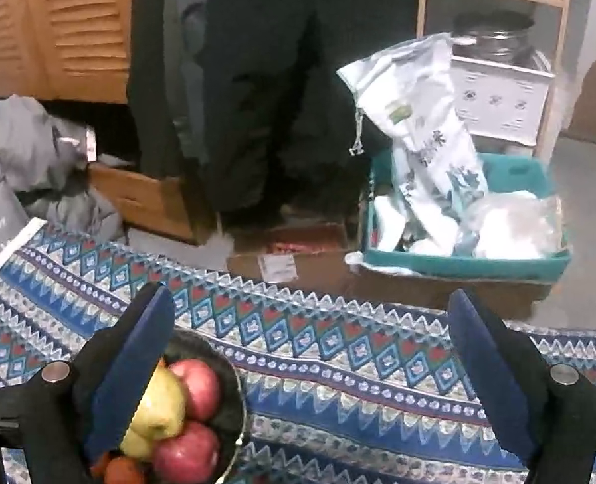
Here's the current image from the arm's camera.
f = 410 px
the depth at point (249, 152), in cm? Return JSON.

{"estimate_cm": 69.5}

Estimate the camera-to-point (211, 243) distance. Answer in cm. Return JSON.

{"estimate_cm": 112.7}

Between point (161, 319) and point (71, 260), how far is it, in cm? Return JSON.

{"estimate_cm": 57.5}

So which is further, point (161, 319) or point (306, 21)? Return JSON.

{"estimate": "point (306, 21)"}

